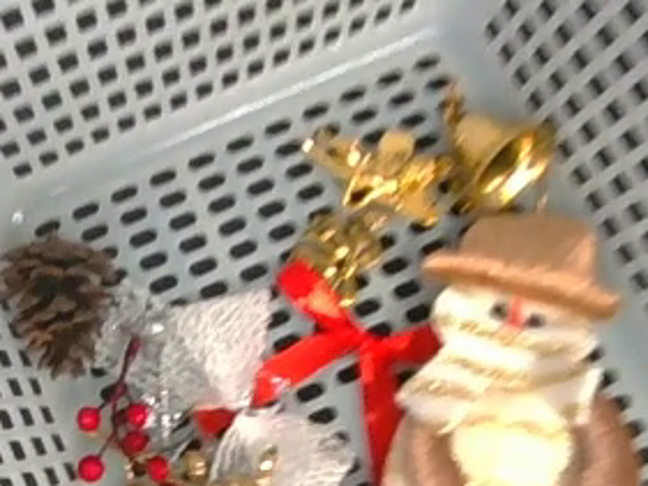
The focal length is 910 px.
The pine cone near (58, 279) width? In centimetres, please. About 3.6 cm, judging by the image.
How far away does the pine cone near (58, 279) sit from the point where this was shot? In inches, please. The depth is 11.8 in.
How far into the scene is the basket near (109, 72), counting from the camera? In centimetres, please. That's 31.2 cm.
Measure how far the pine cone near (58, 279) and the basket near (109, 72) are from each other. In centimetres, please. About 7.3 cm apart.
